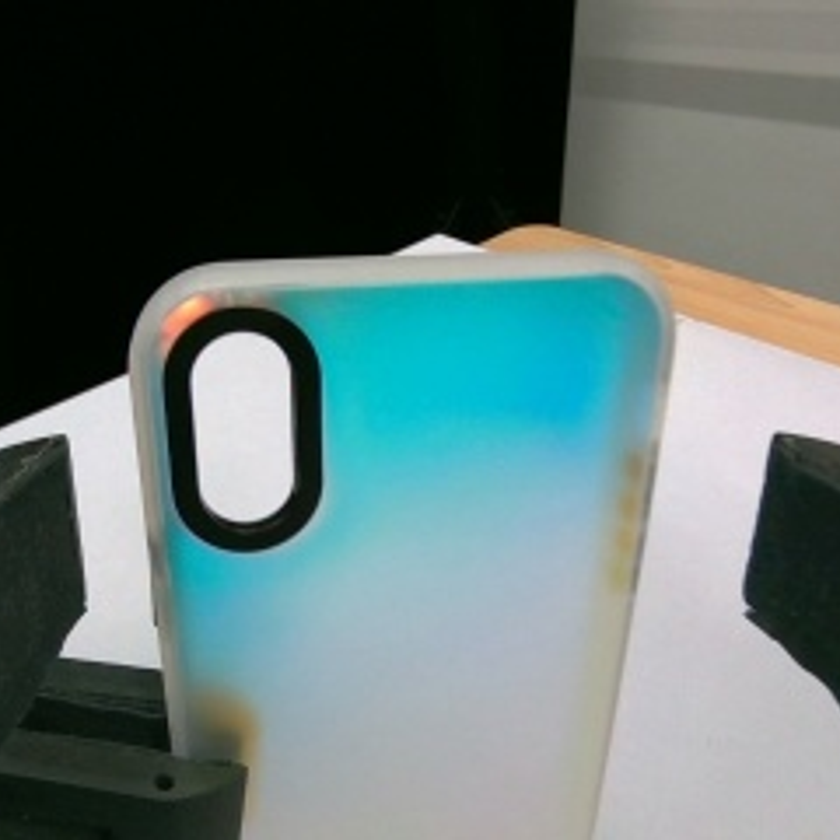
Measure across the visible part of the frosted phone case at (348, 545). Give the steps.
Actual size ≈ 6.6 cm
Edges: (152, 545), (638, 545)
Size in the image = 638 − 152 = 486 px
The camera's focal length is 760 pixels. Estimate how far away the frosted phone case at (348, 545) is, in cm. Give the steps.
Distance from the camera = focal length × actual size / size in the image = 760 × 6.6 / 486 = 10.3 cm
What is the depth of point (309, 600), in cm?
10.1
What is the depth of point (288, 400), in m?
0.398
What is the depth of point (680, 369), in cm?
37.6
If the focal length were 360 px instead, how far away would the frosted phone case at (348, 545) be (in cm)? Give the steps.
Distance from the camera = focal length × actual size / size in the image = 360 × 6.6 / 486 = 4.9 cm
